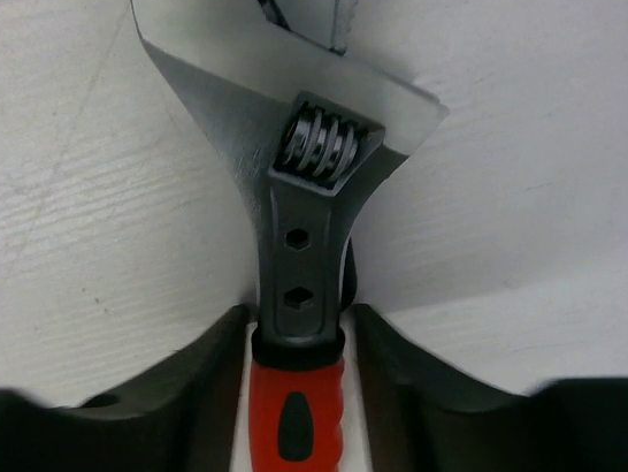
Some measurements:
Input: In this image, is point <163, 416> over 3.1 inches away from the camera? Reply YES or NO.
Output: NO
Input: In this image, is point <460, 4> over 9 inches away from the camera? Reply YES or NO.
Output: NO
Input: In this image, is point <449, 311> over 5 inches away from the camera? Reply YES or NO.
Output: YES
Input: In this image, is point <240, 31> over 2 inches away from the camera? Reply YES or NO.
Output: YES
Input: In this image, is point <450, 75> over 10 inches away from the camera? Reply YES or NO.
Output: NO
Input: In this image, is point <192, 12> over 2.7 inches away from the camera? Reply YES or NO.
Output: YES
